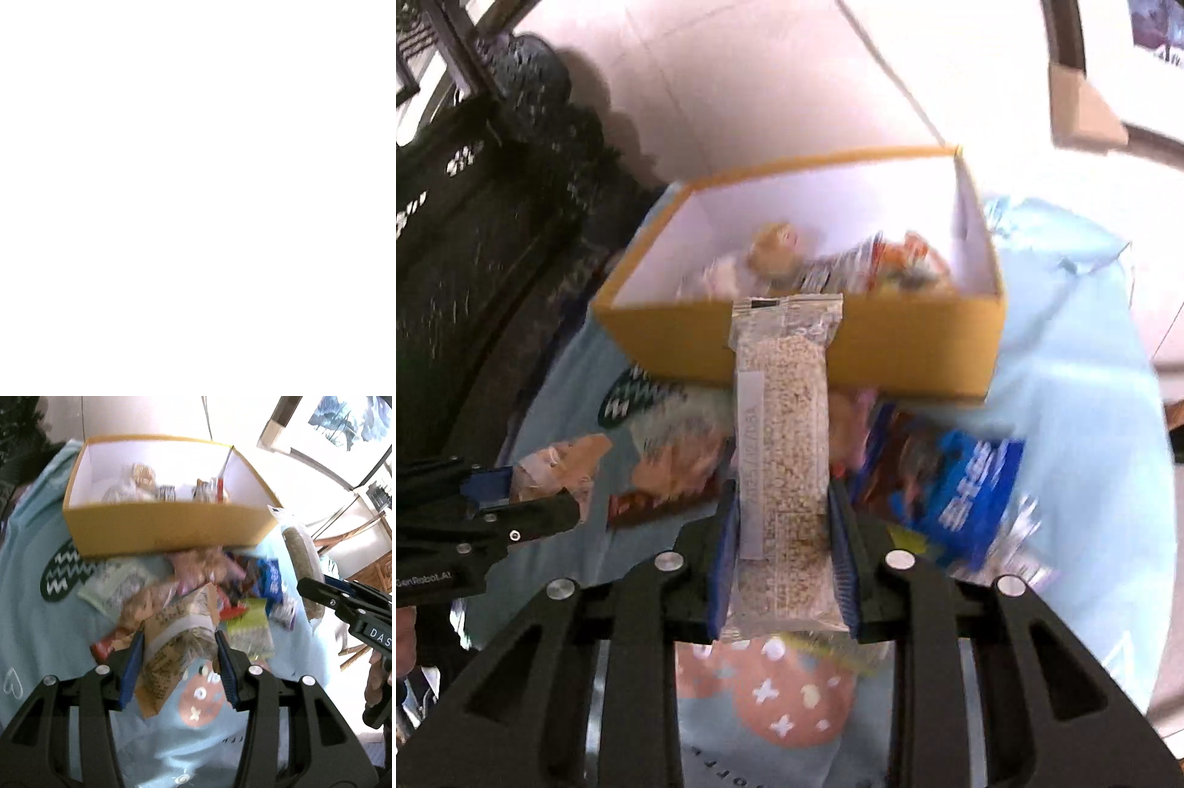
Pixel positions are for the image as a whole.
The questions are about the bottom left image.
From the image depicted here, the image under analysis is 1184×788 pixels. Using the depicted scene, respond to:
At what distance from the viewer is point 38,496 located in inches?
9.20

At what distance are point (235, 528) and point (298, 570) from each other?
0.15m

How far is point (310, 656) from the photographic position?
1.030 feet

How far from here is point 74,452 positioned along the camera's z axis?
8.94 inches

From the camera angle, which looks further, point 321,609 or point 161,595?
point 161,595

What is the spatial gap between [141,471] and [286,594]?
0.36 metres

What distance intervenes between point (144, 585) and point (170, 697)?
169 mm

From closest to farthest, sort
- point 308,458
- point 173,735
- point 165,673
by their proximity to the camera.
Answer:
1. point 165,673
2. point 173,735
3. point 308,458

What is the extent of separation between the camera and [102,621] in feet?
0.79

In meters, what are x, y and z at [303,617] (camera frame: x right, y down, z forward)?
(0.226, 0.054, 0.340)

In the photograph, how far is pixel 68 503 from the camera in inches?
6.49

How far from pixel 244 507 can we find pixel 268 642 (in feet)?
0.69

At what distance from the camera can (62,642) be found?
8.23 inches

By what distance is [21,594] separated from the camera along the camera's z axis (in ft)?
0.68

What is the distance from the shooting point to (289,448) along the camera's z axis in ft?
1.22

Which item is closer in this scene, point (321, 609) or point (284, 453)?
point (321, 609)

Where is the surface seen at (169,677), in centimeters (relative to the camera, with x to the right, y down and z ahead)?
(-1.5, 5.1, 10.1)
